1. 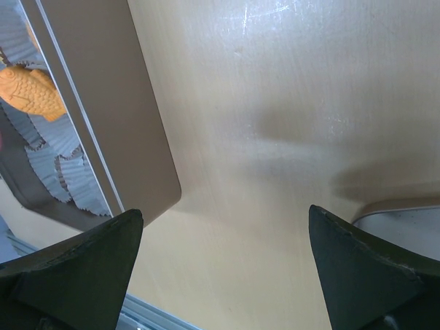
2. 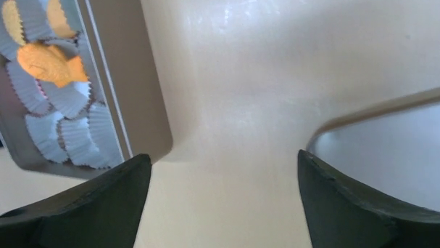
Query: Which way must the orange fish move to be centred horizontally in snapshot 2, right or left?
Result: Right
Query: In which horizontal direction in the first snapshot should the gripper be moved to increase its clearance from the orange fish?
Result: Right
